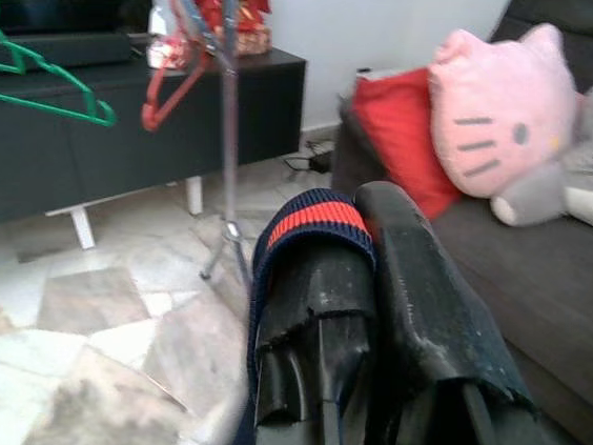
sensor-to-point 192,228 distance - 146.0 centimeters.
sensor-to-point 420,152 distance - 91.3 centimeters.
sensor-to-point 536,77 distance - 87.3 centimeters.
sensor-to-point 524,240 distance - 85.2 centimeters.
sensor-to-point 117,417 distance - 90.8 centimeters.
